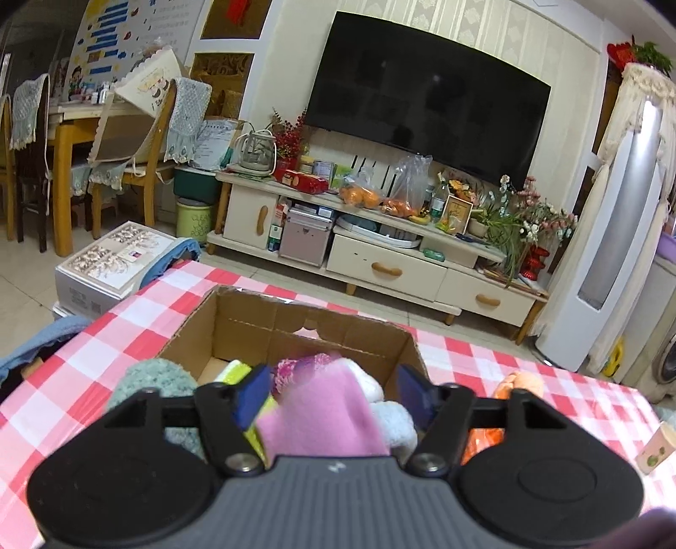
<question>The teal plush at x=156, y=376 vs the cardboard box at x=254, y=321: is the first one farther from the camera? Format: JSON</question>
<answer>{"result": false}</answer>
<question>Quick one: depth of the TV cabinet at x=380, y=262? [millimetres] Format: JSON</question>
<answer>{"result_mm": 1388}</answer>
<question>Estimate the camera's range to the red-and-white checked tablecloth at x=127, y=338. [millimetres] Format: JSON</question>
<answer>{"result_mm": 322}</answer>
<question>distance camera the surface at x=366, y=32
[millimetres] Format: JSON</question>
<answer>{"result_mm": 1143}</answer>
